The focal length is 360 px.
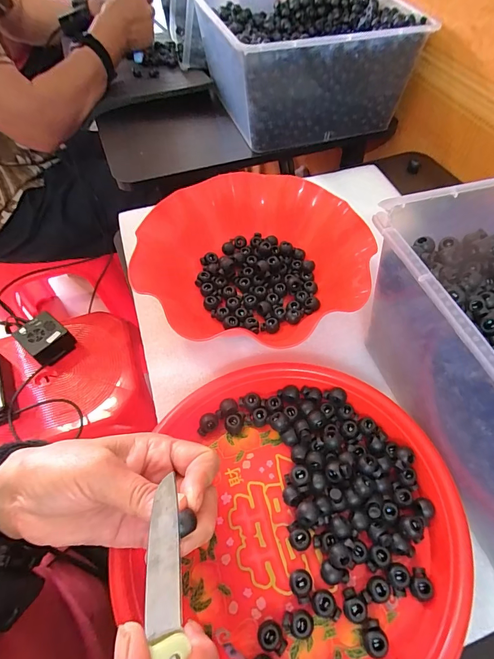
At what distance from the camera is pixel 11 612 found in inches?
8.61

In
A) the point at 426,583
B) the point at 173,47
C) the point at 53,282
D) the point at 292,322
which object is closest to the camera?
the point at 426,583

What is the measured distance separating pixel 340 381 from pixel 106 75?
670 millimetres

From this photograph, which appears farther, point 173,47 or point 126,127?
point 173,47

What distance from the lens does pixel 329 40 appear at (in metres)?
0.468

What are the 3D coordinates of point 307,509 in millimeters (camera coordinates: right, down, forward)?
(44, 129, 243)

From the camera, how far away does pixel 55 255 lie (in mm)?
874

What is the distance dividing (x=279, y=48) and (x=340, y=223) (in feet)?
0.848

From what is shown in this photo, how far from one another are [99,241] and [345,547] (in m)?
0.824

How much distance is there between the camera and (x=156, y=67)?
0.724 metres

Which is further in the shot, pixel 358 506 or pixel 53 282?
pixel 53 282

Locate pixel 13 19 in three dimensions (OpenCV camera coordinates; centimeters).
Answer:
(-47.5, -63.5, 81.2)

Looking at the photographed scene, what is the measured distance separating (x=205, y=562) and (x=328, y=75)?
60.1cm

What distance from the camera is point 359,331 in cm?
37.0

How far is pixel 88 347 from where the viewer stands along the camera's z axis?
2.350ft

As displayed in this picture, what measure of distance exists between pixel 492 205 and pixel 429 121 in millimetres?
379

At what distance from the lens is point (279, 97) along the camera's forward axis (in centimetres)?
52.1

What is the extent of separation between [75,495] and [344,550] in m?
0.173

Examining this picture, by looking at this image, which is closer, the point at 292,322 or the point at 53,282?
the point at 292,322

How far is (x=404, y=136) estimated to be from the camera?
62.8 cm

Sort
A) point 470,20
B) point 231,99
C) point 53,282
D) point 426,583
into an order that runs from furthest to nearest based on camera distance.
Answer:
point 53,282
point 231,99
point 470,20
point 426,583

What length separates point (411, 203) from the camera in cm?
25.8

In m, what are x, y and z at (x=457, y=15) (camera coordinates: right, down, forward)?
(0.285, -0.416, 0.479)
